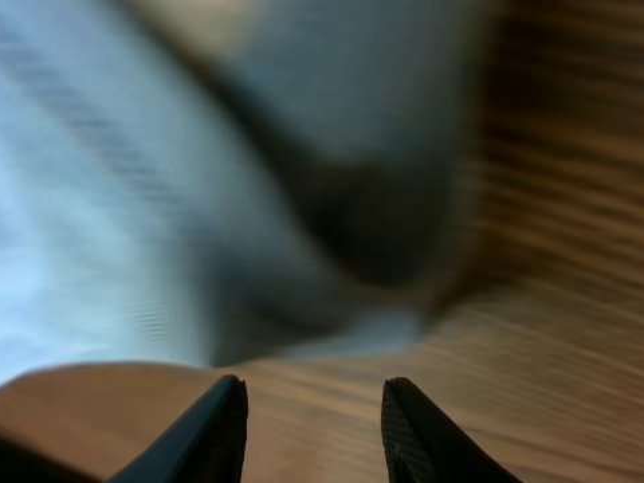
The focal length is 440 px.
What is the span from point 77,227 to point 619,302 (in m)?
0.124

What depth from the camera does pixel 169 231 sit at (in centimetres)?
10.1

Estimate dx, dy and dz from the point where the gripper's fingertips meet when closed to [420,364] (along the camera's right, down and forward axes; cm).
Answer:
(2.8, -0.3, 1.8)

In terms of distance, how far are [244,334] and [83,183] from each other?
55mm

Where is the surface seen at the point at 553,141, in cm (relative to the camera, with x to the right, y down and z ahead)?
(3.8, -1.6, 7.2)

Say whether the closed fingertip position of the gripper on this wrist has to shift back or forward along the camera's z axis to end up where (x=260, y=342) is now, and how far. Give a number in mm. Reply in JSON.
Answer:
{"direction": "forward", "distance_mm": 24}

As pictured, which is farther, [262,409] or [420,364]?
[262,409]

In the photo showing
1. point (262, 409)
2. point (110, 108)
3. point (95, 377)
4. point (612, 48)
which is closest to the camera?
point (612, 48)

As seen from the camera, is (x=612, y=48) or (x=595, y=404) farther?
(x=595, y=404)

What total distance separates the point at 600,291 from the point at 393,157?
0.049 meters

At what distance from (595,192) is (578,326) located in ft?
0.105

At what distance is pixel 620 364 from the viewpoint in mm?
94

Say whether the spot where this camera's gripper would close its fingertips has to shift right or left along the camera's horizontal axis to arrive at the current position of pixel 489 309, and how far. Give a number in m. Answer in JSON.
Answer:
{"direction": "right", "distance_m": 0.039}

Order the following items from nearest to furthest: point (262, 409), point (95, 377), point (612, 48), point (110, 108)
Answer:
point (612, 48)
point (110, 108)
point (262, 409)
point (95, 377)

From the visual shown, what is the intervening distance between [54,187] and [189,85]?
0.050m

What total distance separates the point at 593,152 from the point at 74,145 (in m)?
0.101

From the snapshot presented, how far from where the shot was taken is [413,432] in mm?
68

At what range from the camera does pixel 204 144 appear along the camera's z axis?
84mm

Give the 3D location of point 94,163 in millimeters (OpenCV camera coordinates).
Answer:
(-50, -17, 95)

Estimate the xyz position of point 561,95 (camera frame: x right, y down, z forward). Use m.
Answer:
(0.037, -0.022, 0.067)

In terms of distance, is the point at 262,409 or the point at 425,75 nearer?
the point at 425,75

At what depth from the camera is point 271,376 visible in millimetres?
137

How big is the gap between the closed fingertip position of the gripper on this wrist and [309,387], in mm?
41

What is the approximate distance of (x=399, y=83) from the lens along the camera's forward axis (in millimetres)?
70

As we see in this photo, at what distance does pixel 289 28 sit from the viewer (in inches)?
2.73

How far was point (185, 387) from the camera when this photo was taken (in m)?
0.158

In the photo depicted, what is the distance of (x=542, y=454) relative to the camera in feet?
0.394
